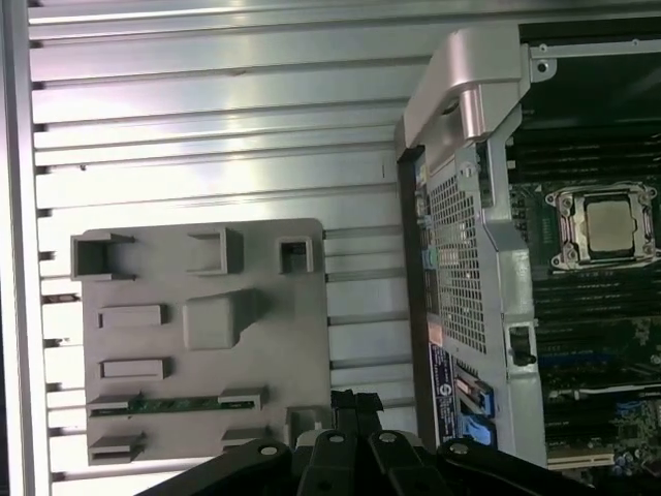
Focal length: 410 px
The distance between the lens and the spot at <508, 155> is 358mm.
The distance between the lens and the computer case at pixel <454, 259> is 275mm.
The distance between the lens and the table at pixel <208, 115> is 379mm.
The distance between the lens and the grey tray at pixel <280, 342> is 366mm.
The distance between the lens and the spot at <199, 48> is 381mm.
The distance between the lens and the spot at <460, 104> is 225mm.
